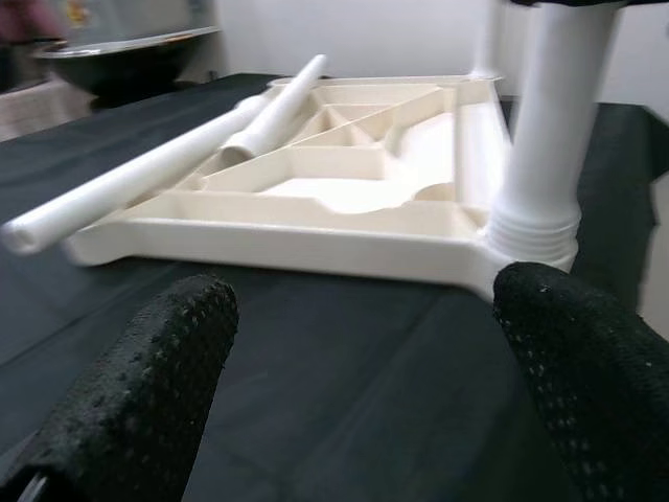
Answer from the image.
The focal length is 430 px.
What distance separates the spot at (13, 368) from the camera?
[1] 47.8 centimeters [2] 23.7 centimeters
[2]
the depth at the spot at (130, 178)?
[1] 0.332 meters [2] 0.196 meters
[1]
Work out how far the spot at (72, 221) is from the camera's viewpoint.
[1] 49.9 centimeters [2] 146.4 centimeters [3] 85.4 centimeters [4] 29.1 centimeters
[4]
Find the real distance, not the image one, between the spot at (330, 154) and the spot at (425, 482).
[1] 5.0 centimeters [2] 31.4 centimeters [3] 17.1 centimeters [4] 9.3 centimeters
[2]
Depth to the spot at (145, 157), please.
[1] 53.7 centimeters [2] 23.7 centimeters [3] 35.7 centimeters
[3]
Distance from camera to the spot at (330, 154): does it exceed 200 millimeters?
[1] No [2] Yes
[2]
